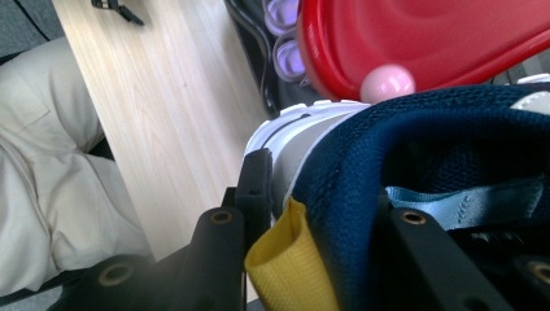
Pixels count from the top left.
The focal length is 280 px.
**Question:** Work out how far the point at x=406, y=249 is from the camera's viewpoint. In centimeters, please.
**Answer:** Roughly 6.1cm.

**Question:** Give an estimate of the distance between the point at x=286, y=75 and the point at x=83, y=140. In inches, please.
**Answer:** 18.4in or so.

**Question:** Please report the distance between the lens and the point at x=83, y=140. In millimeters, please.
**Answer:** Somewhere near 585mm.

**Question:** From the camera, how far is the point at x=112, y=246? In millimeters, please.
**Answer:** I'd say 547mm.

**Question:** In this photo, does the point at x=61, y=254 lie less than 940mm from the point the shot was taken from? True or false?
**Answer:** True.

